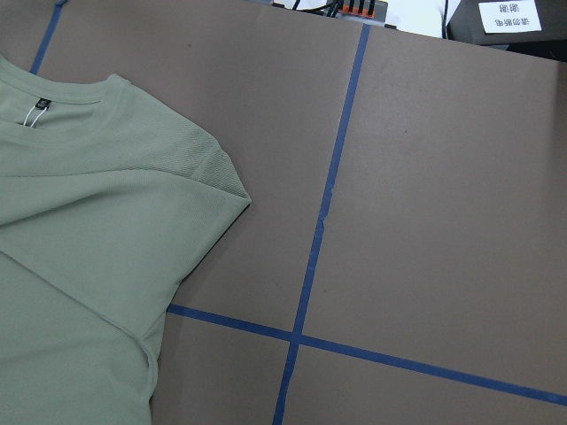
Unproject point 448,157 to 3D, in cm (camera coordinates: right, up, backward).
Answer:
(19.6, 6.5, -48.9)

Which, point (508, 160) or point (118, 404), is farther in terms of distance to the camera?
point (508, 160)

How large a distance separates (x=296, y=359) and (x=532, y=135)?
385 mm

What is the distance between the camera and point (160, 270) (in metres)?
0.46

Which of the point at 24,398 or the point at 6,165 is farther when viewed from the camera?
the point at 6,165

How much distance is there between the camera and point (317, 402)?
0.43 meters

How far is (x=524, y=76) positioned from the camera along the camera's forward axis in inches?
20.09

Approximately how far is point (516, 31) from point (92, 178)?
0.59m

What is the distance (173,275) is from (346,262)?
195mm

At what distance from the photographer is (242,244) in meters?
0.47

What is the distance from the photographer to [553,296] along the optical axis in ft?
1.49

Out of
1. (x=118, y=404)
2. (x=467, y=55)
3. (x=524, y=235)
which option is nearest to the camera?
(x=118, y=404)

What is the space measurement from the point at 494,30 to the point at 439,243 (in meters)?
0.32

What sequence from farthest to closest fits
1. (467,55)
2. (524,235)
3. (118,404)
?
(467,55), (524,235), (118,404)

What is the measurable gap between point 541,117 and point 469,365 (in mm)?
309

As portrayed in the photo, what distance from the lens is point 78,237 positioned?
46.9cm

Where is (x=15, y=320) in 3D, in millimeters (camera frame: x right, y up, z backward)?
(-296, -121, -449)

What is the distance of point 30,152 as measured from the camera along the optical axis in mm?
495

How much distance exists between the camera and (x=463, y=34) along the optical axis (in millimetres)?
588

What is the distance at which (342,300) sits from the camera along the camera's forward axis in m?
0.46

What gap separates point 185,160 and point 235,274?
149 millimetres

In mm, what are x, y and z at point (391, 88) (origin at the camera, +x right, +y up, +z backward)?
(132, 152, -509)
